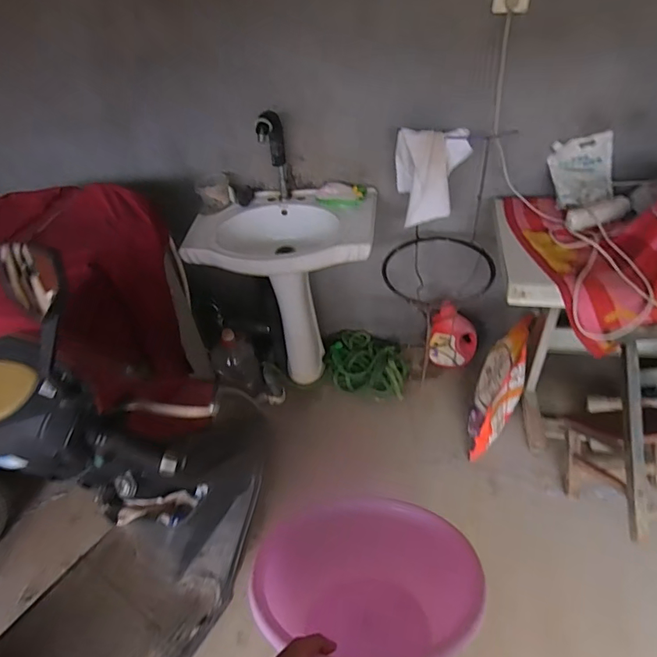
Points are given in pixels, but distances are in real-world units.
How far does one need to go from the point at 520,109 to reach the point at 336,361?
114.2 centimetres

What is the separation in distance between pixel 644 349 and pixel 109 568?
1.832 m

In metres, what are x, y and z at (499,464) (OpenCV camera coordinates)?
(0.623, 0.496, 1.647)

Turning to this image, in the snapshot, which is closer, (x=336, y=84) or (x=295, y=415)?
(x=336, y=84)

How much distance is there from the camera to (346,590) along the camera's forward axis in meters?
0.720

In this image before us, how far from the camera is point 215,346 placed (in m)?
1.942

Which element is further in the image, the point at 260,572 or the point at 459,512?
the point at 459,512

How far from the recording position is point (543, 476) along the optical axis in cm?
156.6

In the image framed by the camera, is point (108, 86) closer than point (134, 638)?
No

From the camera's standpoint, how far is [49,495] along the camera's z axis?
163.1 cm

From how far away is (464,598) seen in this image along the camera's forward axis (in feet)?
2.255

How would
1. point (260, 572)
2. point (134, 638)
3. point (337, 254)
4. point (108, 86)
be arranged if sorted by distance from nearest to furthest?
1. point (260, 572)
2. point (134, 638)
3. point (337, 254)
4. point (108, 86)

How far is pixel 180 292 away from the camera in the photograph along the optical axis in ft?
5.066

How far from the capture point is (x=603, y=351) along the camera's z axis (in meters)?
1.258

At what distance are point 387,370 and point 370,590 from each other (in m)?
1.179

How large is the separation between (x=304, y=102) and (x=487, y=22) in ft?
1.961

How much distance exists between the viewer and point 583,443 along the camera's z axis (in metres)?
1.538

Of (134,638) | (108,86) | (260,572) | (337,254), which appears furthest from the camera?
(108,86)

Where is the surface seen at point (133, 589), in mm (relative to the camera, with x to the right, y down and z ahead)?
(-482, 643, 1107)

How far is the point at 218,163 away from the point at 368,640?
1.551m

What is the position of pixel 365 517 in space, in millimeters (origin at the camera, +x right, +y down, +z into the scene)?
(62, 316, 754)

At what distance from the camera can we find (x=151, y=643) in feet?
3.373

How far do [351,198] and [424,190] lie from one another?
254 mm
